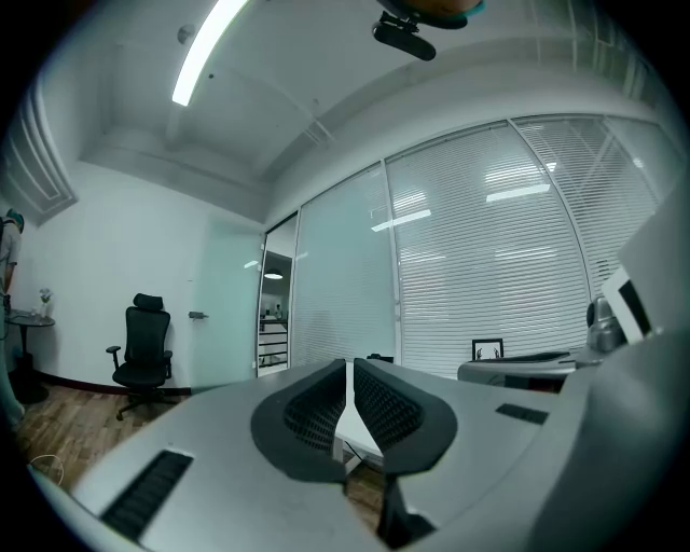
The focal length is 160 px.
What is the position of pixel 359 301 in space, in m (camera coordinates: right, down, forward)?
(0.092, 0.175, 1.167)

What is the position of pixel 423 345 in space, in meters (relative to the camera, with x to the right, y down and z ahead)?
(0.440, 0.395, 0.848)

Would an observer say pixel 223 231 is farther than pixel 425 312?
Yes

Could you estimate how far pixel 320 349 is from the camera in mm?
1319

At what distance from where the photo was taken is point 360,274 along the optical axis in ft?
3.93

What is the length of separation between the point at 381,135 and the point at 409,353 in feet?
6.13

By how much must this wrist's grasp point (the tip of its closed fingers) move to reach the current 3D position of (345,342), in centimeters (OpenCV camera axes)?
(-1.8, 43.9, 106.9)

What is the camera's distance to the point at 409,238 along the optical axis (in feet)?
3.31

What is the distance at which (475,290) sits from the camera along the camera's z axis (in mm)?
727

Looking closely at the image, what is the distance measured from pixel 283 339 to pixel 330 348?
5.881 feet

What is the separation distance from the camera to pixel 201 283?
1.68 meters

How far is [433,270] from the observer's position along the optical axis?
2.904 feet

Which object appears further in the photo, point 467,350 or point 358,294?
point 358,294

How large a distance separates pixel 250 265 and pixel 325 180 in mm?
1635

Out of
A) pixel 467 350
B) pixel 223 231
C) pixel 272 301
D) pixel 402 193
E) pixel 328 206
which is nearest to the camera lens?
pixel 467 350

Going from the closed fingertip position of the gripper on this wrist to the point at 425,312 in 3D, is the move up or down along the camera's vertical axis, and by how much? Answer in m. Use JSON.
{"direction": "down", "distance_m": 0.149}

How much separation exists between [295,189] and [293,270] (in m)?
1.19

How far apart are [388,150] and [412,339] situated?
1498 mm

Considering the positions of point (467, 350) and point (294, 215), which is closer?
point (467, 350)

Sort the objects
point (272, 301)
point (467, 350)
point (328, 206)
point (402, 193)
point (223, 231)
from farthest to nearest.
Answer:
point (272, 301) → point (223, 231) → point (328, 206) → point (402, 193) → point (467, 350)

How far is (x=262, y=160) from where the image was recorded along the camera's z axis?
2103 mm

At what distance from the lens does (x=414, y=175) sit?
1.04 meters

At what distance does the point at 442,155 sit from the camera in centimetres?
91.2

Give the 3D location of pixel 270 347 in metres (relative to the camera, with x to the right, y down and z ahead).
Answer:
(-1.312, 1.208, 2.508)

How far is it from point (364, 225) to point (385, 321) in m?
0.74

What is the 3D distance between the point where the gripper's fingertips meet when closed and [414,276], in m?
0.94

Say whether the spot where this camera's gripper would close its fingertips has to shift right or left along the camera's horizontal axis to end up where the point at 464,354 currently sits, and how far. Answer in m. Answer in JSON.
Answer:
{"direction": "right", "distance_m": 0.610}
